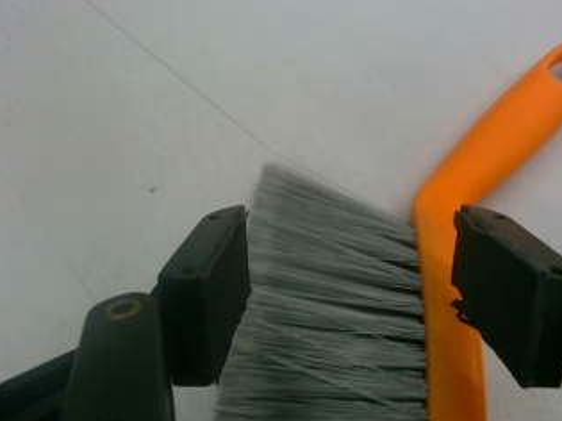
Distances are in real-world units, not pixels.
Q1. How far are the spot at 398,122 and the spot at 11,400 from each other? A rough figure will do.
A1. 15 cm

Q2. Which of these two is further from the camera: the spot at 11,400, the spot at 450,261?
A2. the spot at 450,261

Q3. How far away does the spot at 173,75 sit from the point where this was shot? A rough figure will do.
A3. 20 cm

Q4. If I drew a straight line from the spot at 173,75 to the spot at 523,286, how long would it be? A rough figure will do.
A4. 18 cm

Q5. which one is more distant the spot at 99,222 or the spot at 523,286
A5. the spot at 99,222

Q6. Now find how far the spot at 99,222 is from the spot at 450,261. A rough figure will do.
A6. 14 cm

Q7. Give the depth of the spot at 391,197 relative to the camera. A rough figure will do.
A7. 15 cm

